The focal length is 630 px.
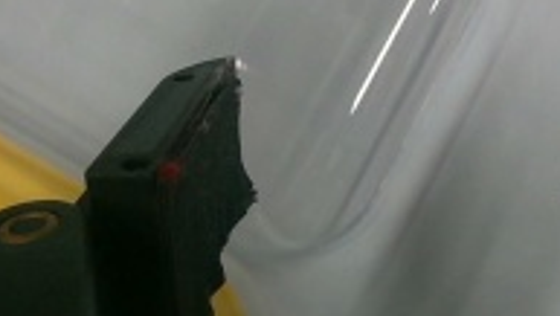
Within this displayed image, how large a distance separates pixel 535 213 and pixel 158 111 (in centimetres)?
9.7

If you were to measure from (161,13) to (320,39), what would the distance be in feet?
0.147

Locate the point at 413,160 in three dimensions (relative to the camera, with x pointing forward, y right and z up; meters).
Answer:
(0.151, 0.033, -0.001)

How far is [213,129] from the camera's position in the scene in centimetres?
8.8

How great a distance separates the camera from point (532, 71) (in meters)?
0.147

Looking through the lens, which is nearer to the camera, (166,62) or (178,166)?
(178,166)

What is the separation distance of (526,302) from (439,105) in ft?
0.163

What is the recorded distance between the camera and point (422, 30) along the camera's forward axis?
0.506 feet

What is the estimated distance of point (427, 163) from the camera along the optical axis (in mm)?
151

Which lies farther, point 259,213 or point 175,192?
point 259,213

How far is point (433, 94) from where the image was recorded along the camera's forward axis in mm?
152

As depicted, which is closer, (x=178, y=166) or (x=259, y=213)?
(x=178, y=166)

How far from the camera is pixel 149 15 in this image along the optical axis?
0.173 metres

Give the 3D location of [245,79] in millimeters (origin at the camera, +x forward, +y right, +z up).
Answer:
(164, -9, 20)

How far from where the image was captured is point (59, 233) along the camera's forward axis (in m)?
0.071

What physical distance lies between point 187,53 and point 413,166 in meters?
0.066

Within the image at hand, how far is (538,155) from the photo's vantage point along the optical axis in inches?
5.69
